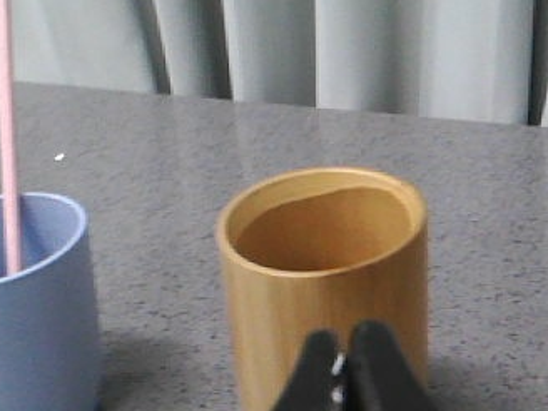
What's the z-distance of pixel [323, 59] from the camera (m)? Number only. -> 0.72
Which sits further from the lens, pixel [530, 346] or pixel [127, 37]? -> pixel [127, 37]
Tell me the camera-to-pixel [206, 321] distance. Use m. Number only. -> 0.48
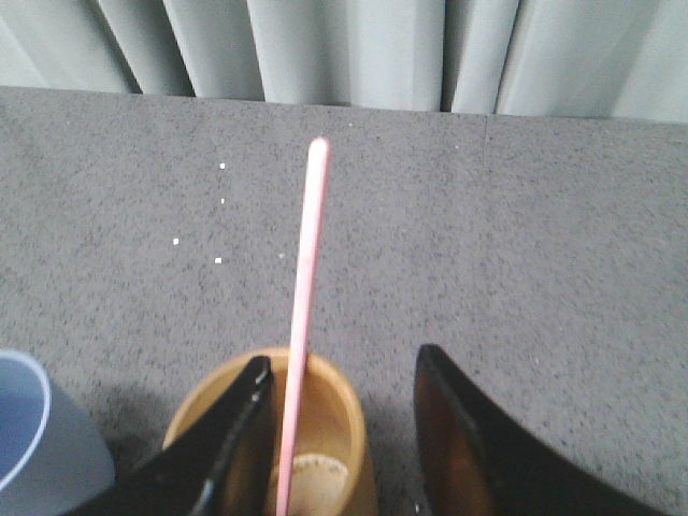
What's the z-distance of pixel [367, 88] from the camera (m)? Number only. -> 0.55
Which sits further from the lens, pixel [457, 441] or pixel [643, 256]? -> pixel [643, 256]
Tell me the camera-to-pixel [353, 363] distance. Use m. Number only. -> 0.37
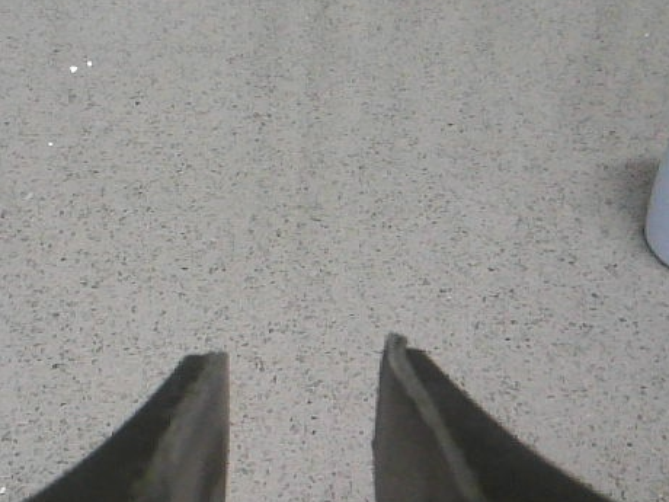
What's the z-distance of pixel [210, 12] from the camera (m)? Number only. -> 0.53
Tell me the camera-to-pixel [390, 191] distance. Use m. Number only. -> 0.42
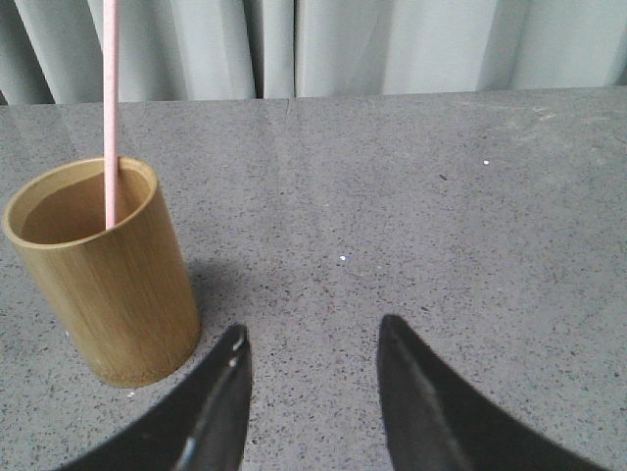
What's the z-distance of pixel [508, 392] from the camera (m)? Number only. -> 0.31
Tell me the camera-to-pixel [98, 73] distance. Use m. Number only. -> 0.66
